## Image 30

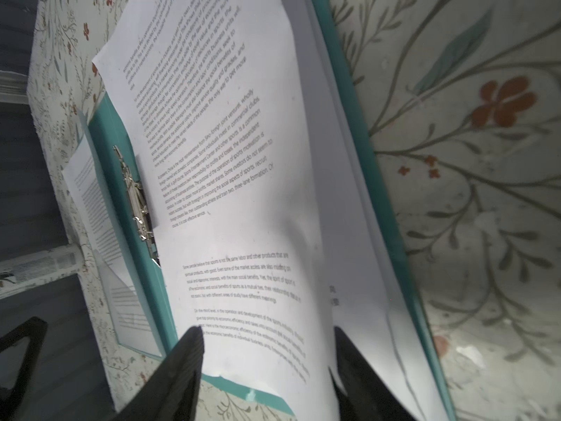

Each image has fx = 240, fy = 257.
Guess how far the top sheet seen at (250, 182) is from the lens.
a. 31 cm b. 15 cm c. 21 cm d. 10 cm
b. 15 cm
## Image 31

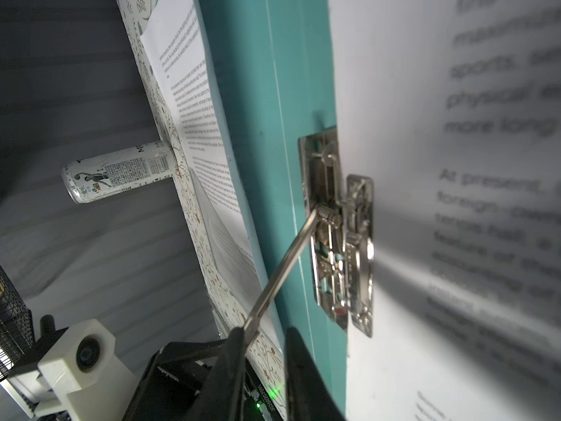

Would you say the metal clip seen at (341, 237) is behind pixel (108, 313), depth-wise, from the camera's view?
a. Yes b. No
b. No
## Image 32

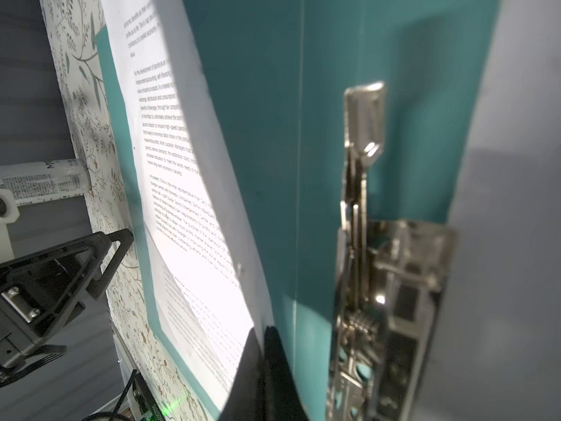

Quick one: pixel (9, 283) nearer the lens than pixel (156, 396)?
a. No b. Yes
b. Yes
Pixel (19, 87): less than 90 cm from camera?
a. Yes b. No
a. Yes
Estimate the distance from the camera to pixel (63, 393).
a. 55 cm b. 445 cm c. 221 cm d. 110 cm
a. 55 cm
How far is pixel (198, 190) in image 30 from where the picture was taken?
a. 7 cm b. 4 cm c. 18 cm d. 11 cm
c. 18 cm
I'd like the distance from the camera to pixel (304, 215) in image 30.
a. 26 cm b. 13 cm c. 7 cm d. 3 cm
b. 13 cm
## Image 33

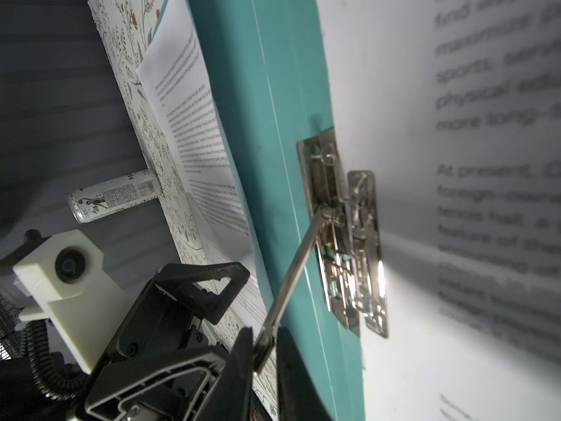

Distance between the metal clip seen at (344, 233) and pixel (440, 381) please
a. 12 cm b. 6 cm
b. 6 cm
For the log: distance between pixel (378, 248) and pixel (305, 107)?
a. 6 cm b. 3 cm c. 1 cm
a. 6 cm
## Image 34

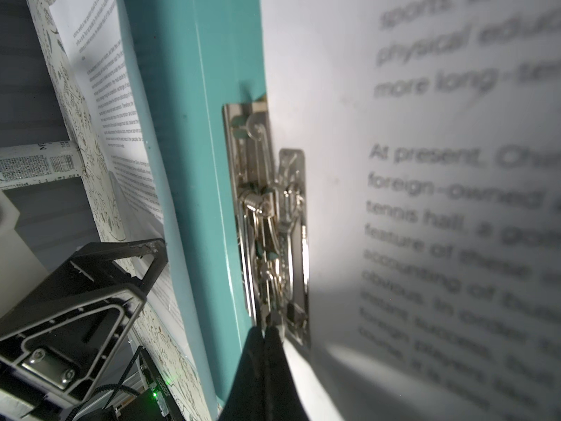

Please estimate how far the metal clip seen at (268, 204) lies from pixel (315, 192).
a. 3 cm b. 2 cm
b. 2 cm
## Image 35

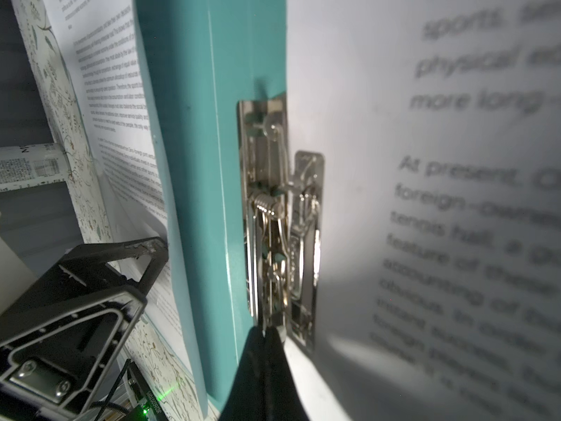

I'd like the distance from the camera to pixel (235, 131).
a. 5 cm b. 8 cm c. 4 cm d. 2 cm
b. 8 cm
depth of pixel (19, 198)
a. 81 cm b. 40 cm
b. 40 cm
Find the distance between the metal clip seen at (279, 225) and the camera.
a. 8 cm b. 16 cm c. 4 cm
a. 8 cm
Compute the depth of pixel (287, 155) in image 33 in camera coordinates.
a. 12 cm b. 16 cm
a. 12 cm
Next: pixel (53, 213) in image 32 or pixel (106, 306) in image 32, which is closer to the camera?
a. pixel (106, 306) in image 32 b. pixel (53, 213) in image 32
b. pixel (53, 213) in image 32
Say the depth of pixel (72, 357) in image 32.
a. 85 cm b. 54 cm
b. 54 cm
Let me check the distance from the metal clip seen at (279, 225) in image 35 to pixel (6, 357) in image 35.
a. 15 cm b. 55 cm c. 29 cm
a. 15 cm
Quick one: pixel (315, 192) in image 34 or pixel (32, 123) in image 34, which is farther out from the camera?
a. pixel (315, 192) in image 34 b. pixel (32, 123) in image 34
b. pixel (32, 123) in image 34
